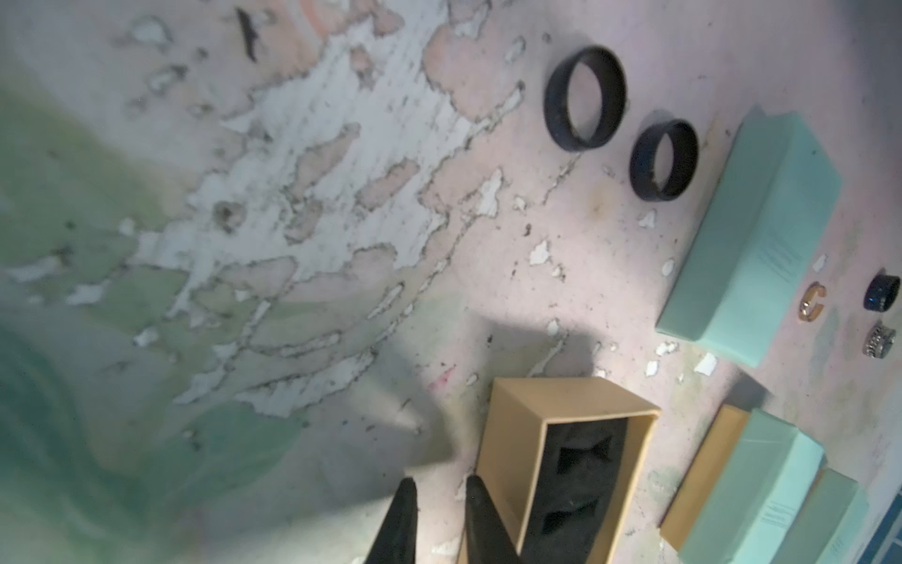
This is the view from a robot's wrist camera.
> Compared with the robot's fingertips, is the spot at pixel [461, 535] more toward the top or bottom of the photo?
bottom
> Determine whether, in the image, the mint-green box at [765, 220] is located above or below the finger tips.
above
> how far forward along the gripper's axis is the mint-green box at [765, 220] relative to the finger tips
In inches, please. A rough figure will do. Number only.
2
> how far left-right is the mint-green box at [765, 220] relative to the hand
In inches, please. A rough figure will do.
right 4
